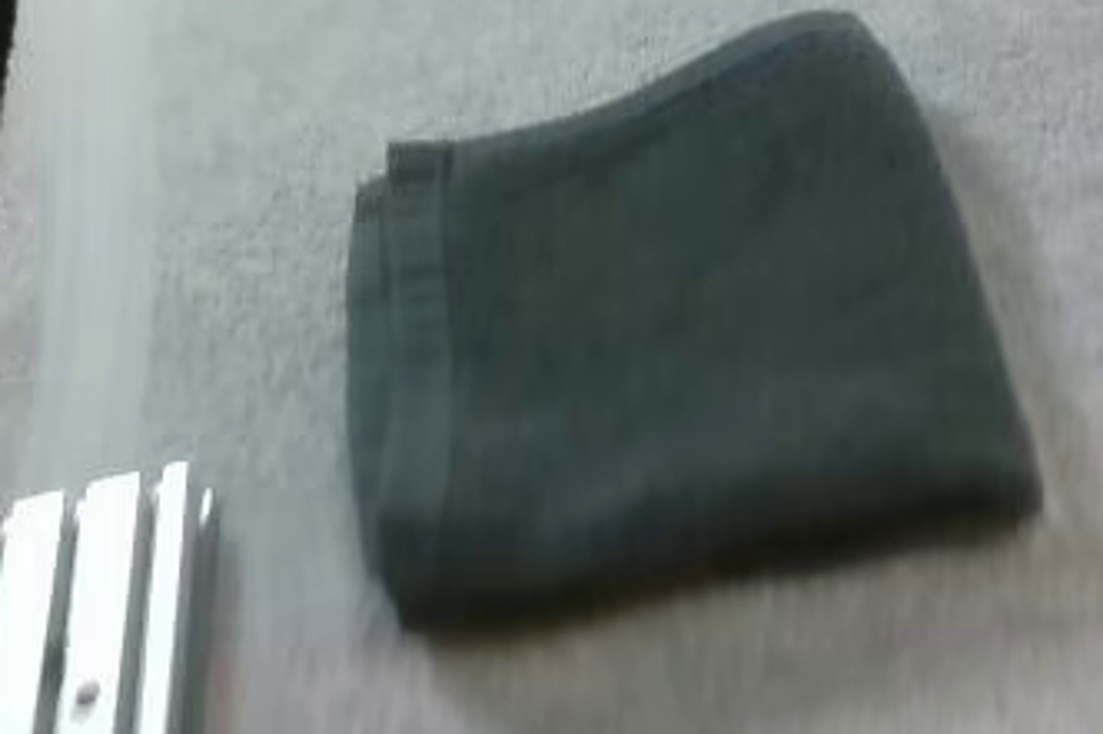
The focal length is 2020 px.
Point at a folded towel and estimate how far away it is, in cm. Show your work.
Pixel: (662, 307)
Edges: (350, 397), (968, 252)
Apparent span = sqrt((968 - 350)^2 + (397 - 252)^2) = 635 px
Actual span ≈ 14.7 cm
Depth = focal length * actual span / apparent span = 2020 * 14.7 / 635 = 46.8 cm
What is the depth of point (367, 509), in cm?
45.8
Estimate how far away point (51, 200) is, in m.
0.55
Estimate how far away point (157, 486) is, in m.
0.49
